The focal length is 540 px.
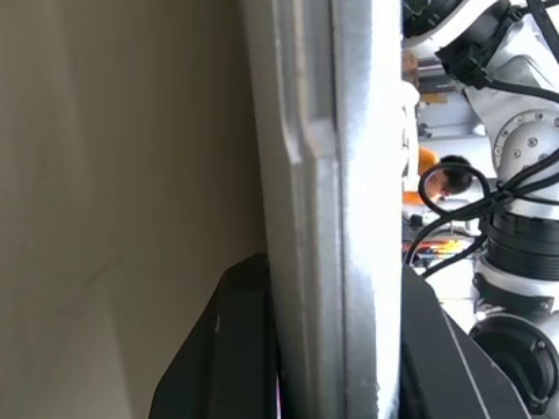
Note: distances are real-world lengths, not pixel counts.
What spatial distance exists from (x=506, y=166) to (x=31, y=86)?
306mm

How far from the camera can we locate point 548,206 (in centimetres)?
33.2

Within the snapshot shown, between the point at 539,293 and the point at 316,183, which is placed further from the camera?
the point at 539,293

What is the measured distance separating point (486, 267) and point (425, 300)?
31.5cm

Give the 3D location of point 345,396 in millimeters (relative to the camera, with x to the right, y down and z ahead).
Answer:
(7, 21, 61)

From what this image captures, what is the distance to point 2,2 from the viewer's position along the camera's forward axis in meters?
0.098

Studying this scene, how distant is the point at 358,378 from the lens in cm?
6.0

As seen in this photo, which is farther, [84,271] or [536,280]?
[536,280]

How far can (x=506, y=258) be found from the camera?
0.353 meters

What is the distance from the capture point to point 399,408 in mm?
63

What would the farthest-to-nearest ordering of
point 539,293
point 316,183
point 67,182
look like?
1. point 539,293
2. point 67,182
3. point 316,183

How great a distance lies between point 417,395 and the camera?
62 millimetres

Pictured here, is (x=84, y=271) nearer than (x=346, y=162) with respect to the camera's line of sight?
No

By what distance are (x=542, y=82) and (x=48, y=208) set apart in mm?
303

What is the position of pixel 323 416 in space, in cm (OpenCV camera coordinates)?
(0.5, 2.4, 6.2)

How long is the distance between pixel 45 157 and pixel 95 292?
3.0cm

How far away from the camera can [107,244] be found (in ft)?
0.400

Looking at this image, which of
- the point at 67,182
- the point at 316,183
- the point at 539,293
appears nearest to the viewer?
the point at 316,183

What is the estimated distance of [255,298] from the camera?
75 millimetres

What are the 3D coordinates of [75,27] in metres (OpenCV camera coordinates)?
(-0.045, -0.040, 0.118)

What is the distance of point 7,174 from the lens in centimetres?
10.1
